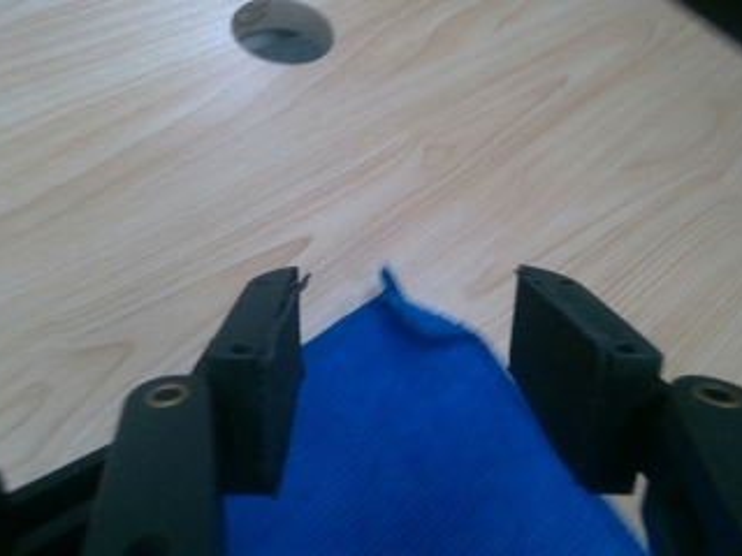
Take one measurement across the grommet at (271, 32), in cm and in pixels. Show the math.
Real size ≈ 4.9 cm
Edge pixels: (233, 32), (332, 32)
Size in pixels = 332 - 233 = 99 px
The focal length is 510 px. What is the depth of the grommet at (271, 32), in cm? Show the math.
Distance from the camera = focal length × real size / size in pixels = 510 × 4.9 / 99 = 25.2 cm
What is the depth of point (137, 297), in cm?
16.7
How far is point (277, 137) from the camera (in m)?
0.210
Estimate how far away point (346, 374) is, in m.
0.159
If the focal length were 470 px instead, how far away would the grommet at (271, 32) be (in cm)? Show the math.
Distance from the camera = focal length × real size / size in pixels = 470 × 4.9 / 99 = 23.3 cm
